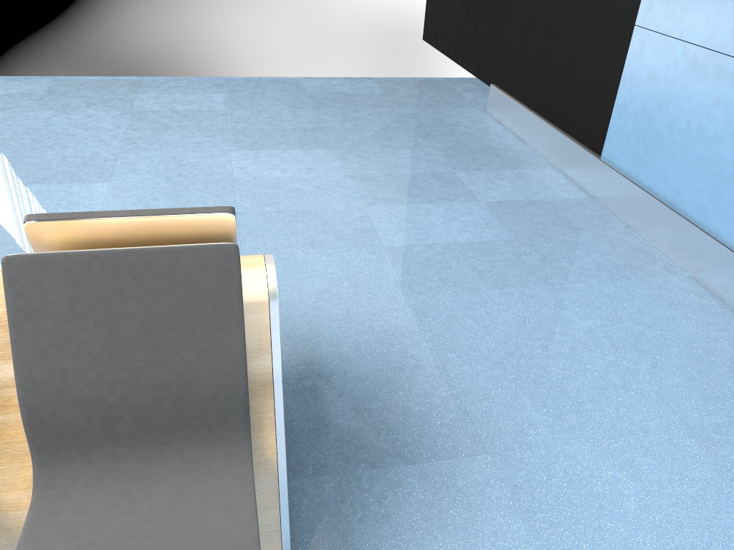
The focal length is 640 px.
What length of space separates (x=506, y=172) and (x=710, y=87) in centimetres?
148

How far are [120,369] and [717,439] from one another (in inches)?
79.3

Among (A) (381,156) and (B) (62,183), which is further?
(A) (381,156)

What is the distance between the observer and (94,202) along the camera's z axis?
3.61 metres

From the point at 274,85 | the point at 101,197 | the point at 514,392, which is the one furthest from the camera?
the point at 274,85

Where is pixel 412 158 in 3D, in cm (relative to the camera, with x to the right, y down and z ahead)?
(32, -83, 451)

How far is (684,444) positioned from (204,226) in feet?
5.87

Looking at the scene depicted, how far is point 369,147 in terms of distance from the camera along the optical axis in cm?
465

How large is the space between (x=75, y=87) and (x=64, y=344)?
16.2ft

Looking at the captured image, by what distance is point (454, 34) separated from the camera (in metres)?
7.25

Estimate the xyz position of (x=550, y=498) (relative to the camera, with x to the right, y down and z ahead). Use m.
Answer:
(0.57, 0.70, 1.99)

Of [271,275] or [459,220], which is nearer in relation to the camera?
[271,275]

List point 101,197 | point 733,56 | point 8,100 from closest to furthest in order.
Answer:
point 733,56 → point 101,197 → point 8,100

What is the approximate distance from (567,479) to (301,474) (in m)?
0.86

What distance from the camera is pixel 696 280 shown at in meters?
3.23

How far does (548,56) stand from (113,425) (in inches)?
190

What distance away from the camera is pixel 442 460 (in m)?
2.10

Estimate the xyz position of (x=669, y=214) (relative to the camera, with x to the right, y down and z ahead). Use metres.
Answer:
(1.62, -0.32, 3.40)

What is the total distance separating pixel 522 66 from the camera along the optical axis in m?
5.70

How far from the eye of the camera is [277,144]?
4.60 m

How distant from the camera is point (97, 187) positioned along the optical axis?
3789 mm

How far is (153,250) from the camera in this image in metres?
1.39
